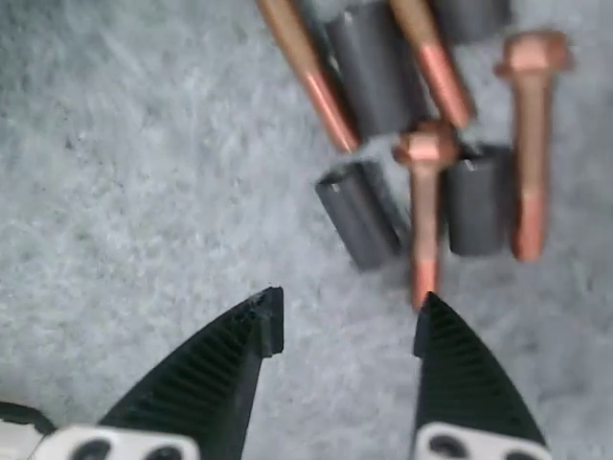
Operator: Check whether the distance from the camera to the spot at pixel <468, 340> is below 63 millimeters. Reply YES or NO.
Robot: NO
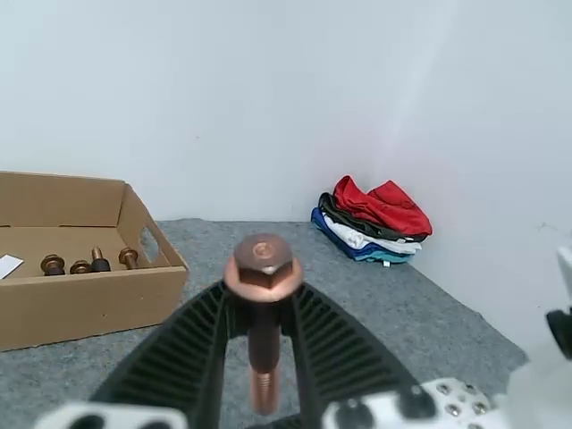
Operator: Check whether the distance from the camera to the spot at pixel <304, 339> is below 50 millimeters. Reply YES or NO.
Robot: NO
